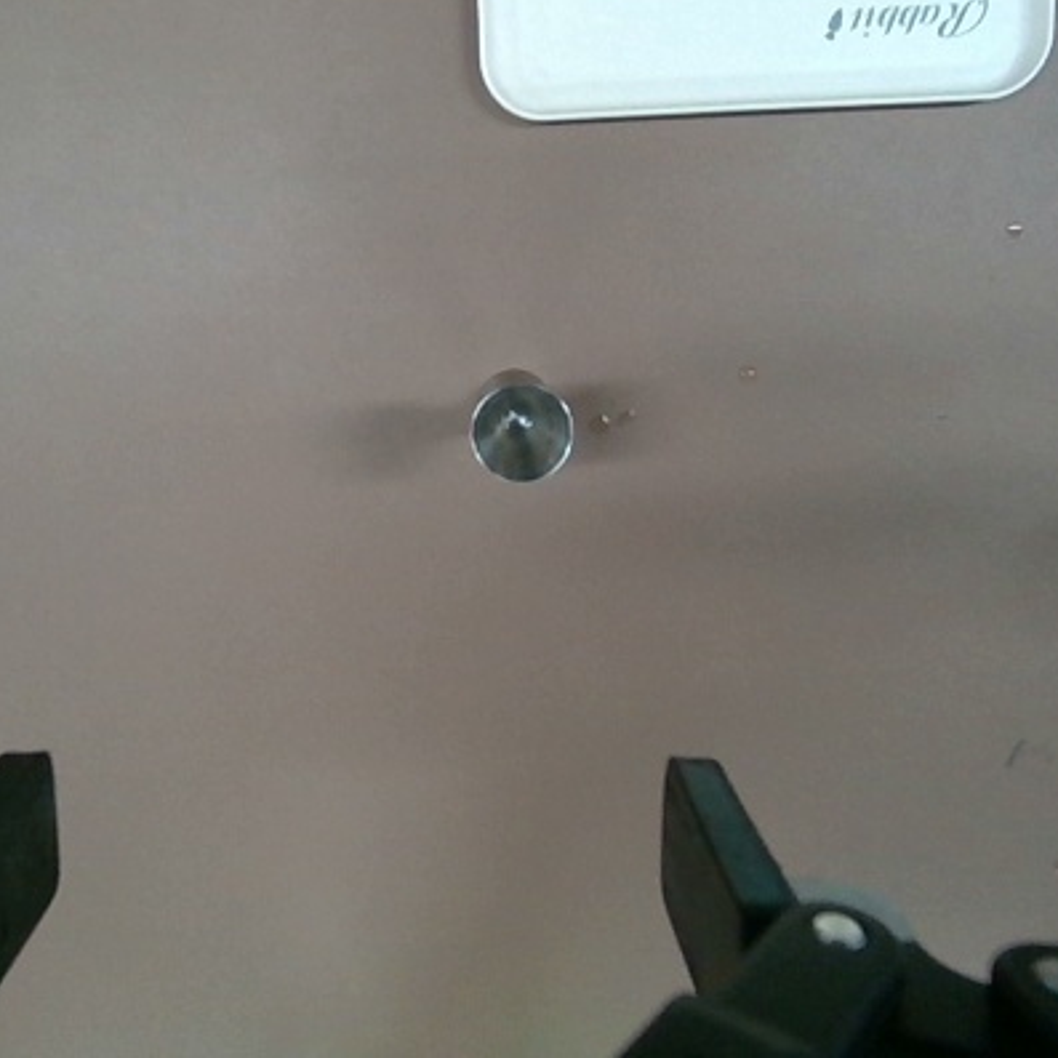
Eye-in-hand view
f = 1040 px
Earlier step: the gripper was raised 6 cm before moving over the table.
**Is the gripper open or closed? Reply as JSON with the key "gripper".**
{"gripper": "open"}

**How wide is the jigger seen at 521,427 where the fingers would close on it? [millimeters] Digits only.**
60

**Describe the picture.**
A round, shiny metal cup stands on a plain brownish-grey surface near a white tray, with dark gripper fingers at the bottom edge.

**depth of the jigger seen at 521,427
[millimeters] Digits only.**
577

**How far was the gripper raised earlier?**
The gripper was raised 6 cm.

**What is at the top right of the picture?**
It is a white tray with rounded corners and some lettering on it.

